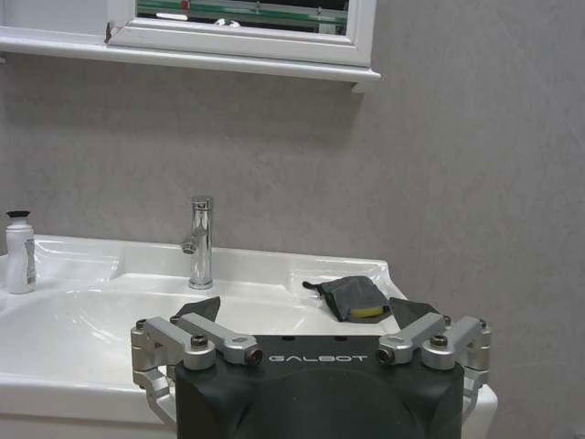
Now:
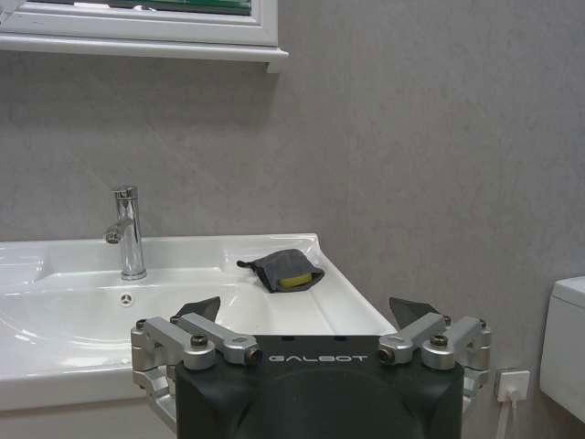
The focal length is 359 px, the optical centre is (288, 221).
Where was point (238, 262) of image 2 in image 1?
[304, 283]
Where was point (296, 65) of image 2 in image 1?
[383, 85]
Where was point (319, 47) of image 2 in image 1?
[408, 68]
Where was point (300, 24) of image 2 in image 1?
[391, 44]
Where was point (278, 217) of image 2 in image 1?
[348, 240]
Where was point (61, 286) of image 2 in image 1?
[133, 288]
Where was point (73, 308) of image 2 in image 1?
[143, 311]
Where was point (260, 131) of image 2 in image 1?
[338, 150]
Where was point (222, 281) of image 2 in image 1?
[286, 301]
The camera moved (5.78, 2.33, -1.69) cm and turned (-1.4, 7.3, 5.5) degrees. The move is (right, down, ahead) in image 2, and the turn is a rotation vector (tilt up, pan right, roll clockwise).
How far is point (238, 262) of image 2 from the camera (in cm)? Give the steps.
Same point in image 1: (304, 283)
Lens distortion: small
With the camera's turn undone = (304, 283) rotated by (1.4, -7.3, -5.5) degrees = (264, 274)
Parallax in x = 264 - 238 = 26 px
Pixels from centre = 264 - 288 = -24 px
Depth = (focal length * move right - pixels from centre * move ahead) / parallax = (359 * 5.78 - (-24) * (-1.69)) / 26 = (2075.02 - 40.56) / 26 = 2034.46 / 26 = 78.2 cm
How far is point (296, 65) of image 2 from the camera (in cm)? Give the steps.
Same point in image 1: (383, 85)
Lens distortion: small
With the camera's turn undone = (383, 85) rotated by (1.4, -7.3, -5.5) degrees = (323, 72)
Parallax in x = 323 - 296 = 27 px
Pixels from centre = 323 - 288 = 35 px
Depth = (focal length * move right - pixels from centre * move ahead) / parallax = (359 * 5.78 - 35 * (-1.69)) / 27 = (2075.02 - (-59.15)) / 27 = 2134.17 / 27 = 79.0 cm
